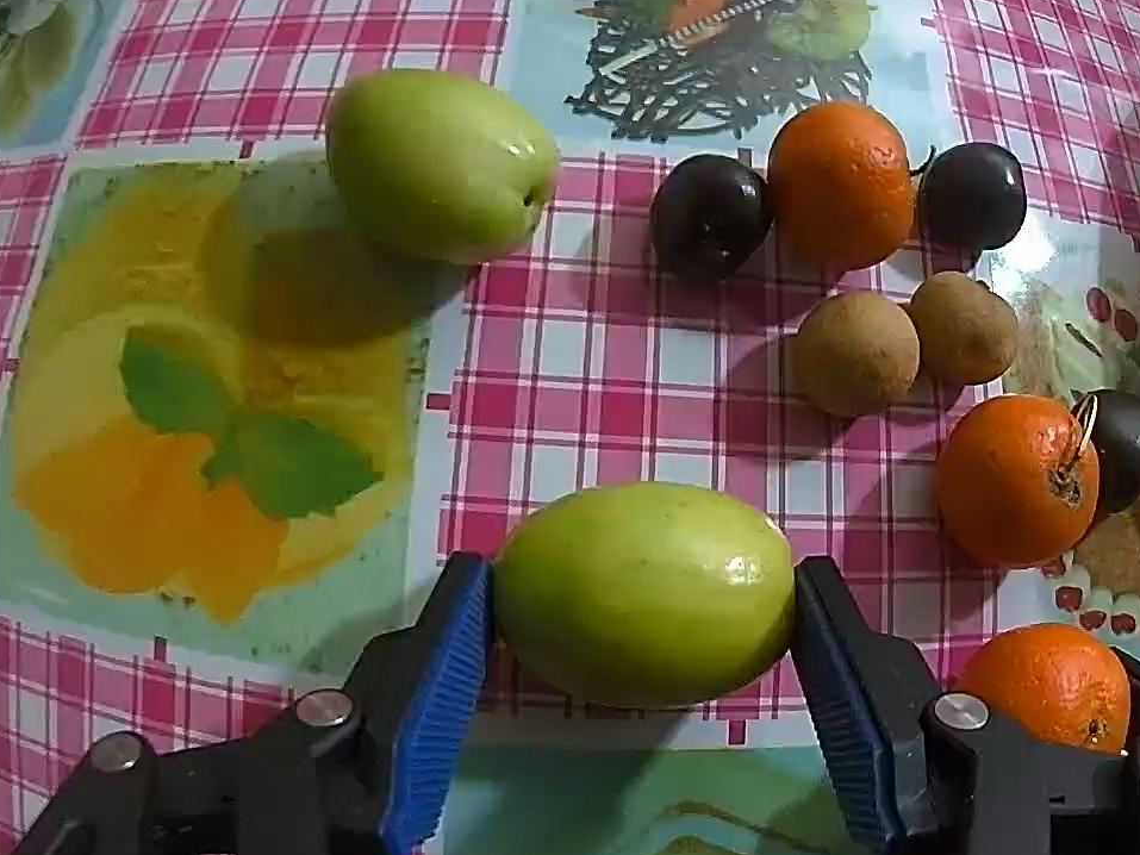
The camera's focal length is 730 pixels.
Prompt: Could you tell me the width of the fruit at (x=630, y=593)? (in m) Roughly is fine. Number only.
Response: 0.05

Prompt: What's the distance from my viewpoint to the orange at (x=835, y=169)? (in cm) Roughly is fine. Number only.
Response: 14

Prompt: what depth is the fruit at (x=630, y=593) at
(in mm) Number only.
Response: 107

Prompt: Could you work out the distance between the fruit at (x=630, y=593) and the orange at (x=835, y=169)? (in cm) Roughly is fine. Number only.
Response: 9

